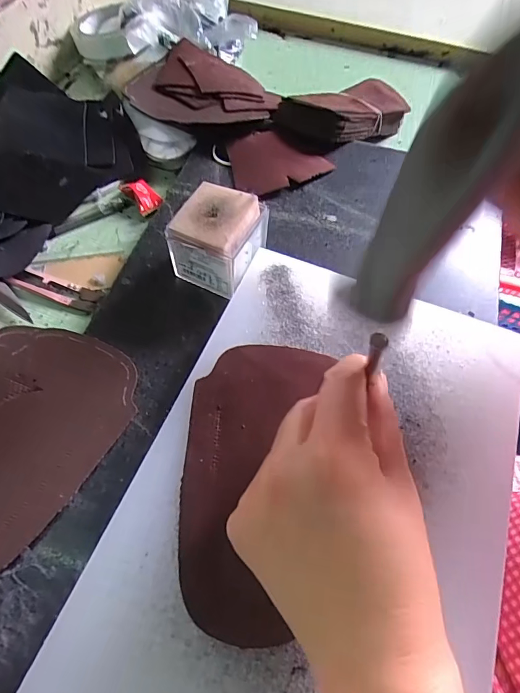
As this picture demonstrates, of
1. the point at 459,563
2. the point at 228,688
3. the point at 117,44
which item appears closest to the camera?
the point at 228,688

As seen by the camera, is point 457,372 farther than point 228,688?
Yes

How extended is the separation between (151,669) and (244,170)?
0.37 meters

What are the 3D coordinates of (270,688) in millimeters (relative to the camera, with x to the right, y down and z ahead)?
(5, 154, 187)

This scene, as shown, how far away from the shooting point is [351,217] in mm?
369

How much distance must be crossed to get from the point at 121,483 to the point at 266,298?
15.2 centimetres

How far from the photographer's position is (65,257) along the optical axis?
36.9 centimetres

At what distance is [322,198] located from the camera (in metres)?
0.38

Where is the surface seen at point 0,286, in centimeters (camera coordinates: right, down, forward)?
(-21.5, -4.9, 34.4)

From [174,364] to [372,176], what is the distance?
0.26 m

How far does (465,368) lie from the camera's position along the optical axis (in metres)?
0.27

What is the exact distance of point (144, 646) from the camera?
19.3cm

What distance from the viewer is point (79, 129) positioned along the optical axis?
41.4cm

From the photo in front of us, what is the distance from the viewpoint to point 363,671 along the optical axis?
142mm

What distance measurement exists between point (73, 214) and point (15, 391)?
0.19 meters

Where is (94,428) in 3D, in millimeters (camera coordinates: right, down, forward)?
(-107, 53, 268)

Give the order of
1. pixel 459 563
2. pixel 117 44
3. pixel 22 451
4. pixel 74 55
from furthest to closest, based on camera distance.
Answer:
pixel 74 55, pixel 117 44, pixel 22 451, pixel 459 563

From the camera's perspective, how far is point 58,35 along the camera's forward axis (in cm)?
46.6

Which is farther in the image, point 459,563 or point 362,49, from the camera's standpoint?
point 362,49

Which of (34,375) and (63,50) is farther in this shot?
(63,50)

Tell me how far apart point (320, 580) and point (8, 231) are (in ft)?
1.21

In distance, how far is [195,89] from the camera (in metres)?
0.42

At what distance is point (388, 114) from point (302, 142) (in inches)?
4.47
